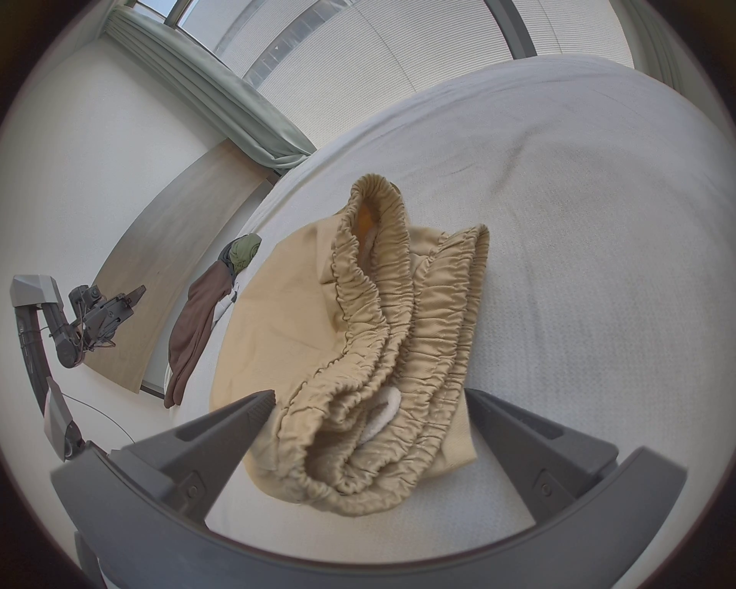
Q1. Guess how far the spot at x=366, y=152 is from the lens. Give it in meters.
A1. 0.365 m.

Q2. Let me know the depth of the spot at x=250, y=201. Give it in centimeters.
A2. 105.0 cm.

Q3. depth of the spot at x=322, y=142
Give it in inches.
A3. 42.0 in.

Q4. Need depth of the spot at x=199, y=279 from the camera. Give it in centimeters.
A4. 48.1 cm.

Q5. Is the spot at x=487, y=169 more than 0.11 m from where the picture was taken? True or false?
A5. True.

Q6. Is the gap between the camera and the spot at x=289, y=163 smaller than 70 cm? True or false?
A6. False.

